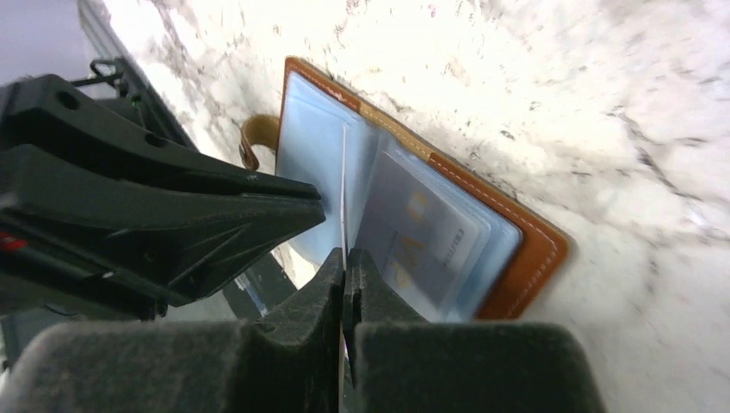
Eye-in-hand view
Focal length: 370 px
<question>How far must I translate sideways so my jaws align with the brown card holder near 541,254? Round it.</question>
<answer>Right: 6cm</answer>
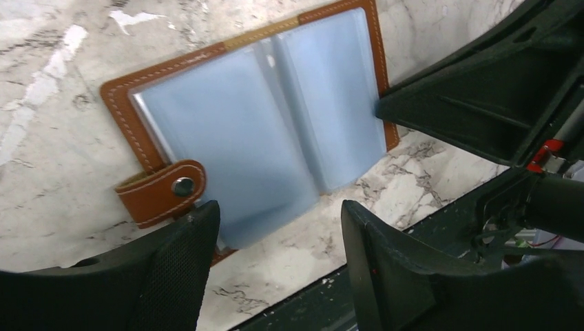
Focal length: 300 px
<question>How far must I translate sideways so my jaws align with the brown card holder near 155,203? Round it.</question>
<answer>Left: 5cm</answer>
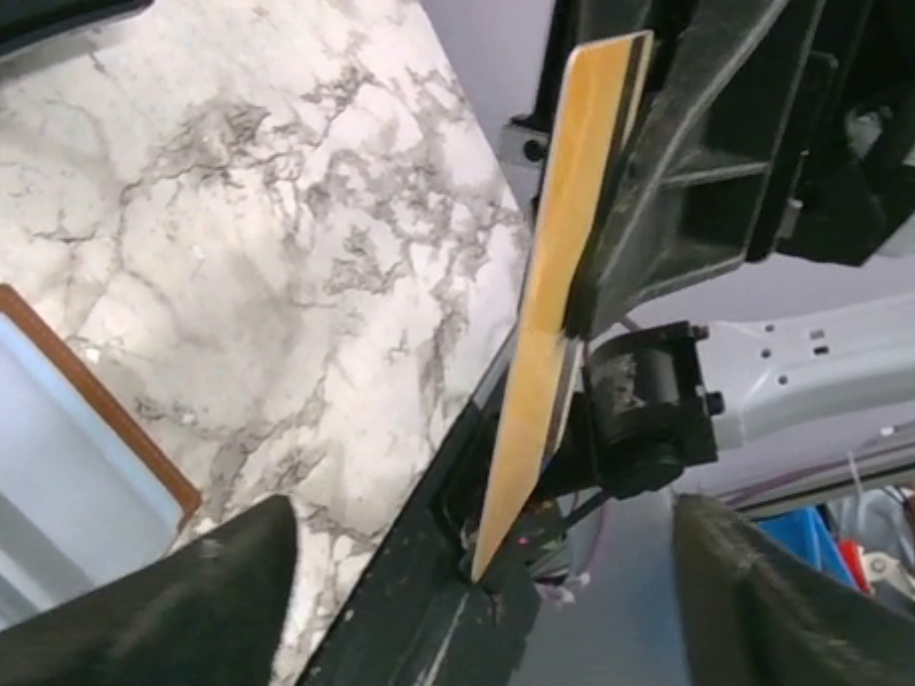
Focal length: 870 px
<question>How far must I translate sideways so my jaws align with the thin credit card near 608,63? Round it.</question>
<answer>Right: 2cm</answer>
